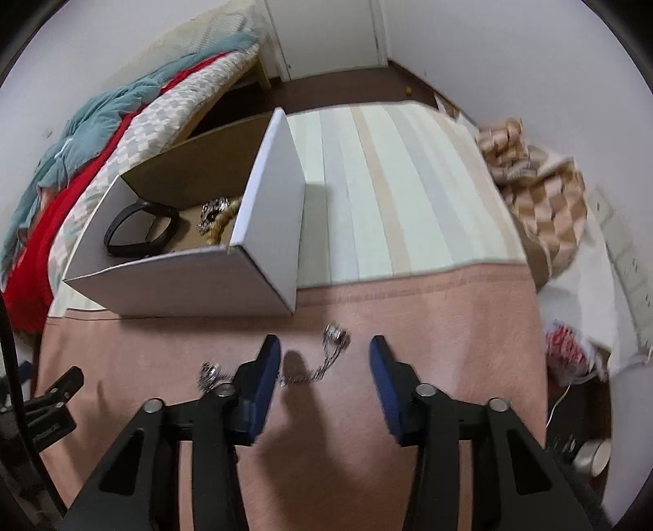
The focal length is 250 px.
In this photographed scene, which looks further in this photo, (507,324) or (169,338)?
(169,338)

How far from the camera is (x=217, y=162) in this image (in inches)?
7.07

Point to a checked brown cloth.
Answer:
[543, 204]

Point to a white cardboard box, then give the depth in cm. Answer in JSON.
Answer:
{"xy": [261, 229], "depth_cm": 10.2}

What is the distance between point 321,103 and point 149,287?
159.5 cm

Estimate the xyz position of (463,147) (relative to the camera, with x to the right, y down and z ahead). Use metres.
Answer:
(0.133, -0.125, 0.192)

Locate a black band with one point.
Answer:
(139, 233)

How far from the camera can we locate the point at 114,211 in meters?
0.168

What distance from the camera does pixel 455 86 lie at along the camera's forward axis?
85.6 cm

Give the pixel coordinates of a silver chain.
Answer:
[212, 213]

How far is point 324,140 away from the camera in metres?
0.234

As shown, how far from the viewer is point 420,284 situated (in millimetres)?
143

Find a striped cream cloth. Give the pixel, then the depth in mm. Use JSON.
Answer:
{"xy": [400, 196], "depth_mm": 178}

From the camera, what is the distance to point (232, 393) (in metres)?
0.070

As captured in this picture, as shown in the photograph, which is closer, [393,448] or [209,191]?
[393,448]

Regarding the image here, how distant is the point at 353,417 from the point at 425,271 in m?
0.094

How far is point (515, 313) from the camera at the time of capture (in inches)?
4.76

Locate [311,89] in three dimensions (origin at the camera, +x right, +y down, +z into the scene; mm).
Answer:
(-102, -1378, 1469)

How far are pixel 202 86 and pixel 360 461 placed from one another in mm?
1131

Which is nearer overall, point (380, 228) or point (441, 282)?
point (441, 282)

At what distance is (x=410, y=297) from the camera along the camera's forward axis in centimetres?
14.0

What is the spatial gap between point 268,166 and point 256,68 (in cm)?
222.6
